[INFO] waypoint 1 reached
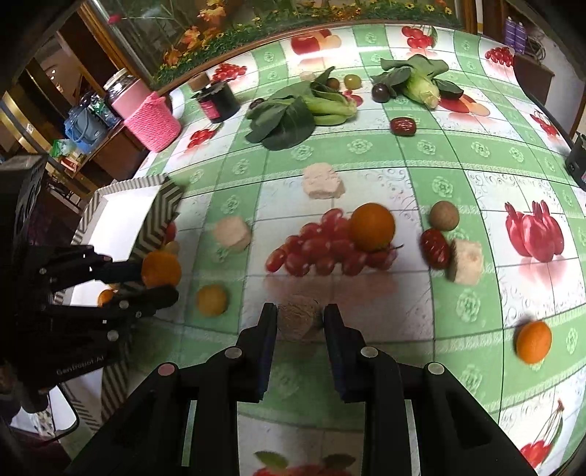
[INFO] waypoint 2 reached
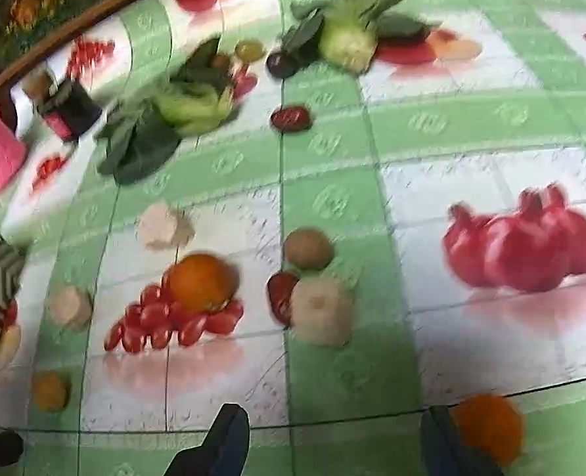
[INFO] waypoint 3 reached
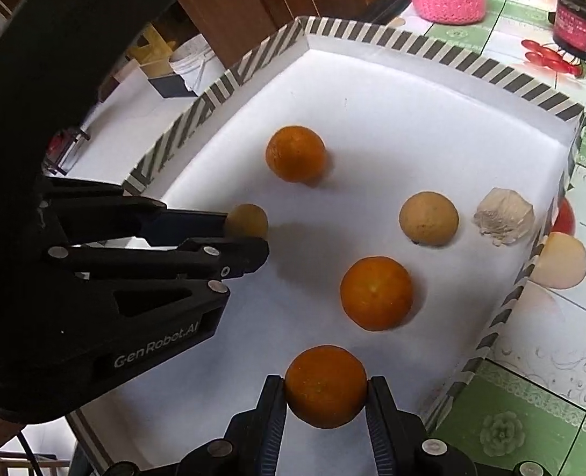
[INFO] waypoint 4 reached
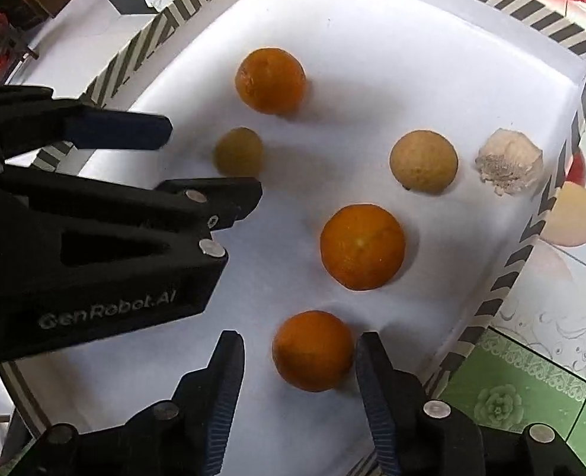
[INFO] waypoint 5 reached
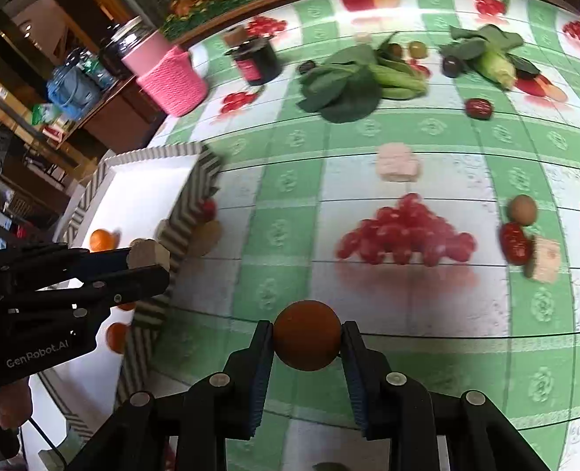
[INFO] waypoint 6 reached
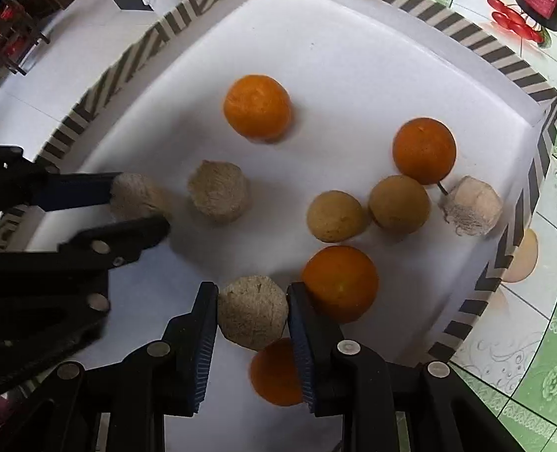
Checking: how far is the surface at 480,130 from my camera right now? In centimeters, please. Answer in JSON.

{"value_cm": 14.0}

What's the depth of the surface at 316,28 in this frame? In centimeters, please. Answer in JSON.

{"value_cm": 16.9}

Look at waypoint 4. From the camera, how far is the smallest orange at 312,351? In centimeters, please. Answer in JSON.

{"value_cm": 12.2}

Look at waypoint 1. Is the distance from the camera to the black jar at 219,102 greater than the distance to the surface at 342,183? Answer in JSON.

{"value": true}

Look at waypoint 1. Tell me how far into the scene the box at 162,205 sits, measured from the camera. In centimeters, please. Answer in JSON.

{"value_cm": 21.1}

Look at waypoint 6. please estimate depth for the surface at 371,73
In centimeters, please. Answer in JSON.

{"value_cm": 15.7}

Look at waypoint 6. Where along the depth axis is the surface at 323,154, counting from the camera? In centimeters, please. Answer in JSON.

{"value_cm": 15.0}

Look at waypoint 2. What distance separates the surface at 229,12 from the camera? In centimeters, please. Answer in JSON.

{"value_cm": 41.6}

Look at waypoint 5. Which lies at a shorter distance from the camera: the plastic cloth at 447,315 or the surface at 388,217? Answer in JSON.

{"value": "plastic cloth at 447,315"}

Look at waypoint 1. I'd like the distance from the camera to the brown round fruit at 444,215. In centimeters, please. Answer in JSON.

{"value_cm": 12.7}

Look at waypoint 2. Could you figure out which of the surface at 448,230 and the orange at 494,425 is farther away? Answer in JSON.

{"value": "surface at 448,230"}

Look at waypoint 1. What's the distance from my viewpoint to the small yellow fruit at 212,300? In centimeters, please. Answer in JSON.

{"value_cm": 15.3}

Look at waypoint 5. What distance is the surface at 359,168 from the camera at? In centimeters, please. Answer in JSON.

{"value_cm": 20.5}

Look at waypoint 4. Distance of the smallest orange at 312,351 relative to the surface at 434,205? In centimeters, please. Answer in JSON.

{"value_cm": 7.9}

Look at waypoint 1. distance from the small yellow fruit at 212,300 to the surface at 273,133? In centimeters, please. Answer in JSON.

{"value_cm": 18.5}

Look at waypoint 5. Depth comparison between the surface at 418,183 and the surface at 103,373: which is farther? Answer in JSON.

{"value": "surface at 103,373"}

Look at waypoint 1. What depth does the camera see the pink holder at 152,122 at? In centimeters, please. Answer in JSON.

{"value_cm": 27.8}

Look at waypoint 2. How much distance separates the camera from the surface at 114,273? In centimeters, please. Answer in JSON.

{"value_cm": 25.3}

